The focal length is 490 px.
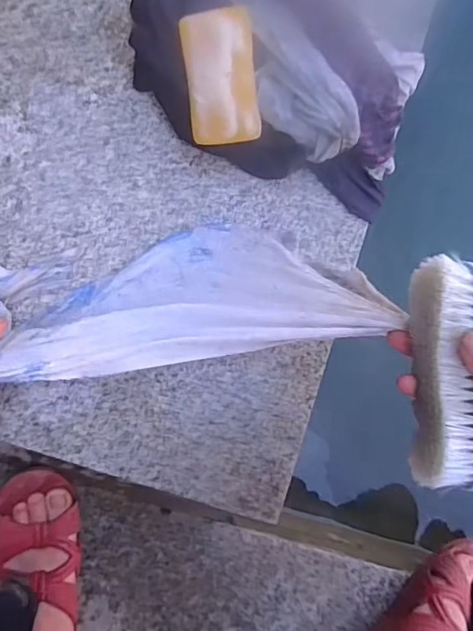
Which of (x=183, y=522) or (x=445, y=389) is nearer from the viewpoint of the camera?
(x=445, y=389)

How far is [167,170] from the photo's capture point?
458 millimetres

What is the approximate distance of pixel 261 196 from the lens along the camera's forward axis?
0.480 meters

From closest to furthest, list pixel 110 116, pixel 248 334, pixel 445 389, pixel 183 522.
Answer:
pixel 445 389, pixel 248 334, pixel 110 116, pixel 183 522

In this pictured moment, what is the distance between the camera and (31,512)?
0.493 metres

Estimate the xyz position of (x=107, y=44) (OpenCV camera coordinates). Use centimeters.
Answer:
(-12.5, -26.3, 44.0)

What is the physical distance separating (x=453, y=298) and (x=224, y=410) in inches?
8.96

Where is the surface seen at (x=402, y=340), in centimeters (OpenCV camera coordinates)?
(12.3, 1.7, 39.9)

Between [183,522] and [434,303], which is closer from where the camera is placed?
[434,303]

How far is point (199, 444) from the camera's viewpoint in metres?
0.479

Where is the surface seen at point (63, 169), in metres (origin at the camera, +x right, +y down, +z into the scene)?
(-0.165, -0.139, 0.436)

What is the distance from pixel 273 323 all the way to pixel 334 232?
14.1 centimetres

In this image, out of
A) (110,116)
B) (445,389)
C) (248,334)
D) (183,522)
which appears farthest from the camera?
(183,522)

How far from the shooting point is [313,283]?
0.440 meters

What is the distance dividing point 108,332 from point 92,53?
27.2 centimetres

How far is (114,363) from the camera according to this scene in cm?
38.3

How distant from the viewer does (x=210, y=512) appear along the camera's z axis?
1.853 feet

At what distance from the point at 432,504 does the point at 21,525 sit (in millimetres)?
572

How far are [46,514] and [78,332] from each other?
0.732ft

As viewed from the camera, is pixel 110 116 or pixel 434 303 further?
pixel 110 116

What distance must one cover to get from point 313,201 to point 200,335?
0.612 feet

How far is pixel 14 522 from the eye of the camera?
0.490 metres

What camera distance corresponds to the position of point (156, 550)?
552mm
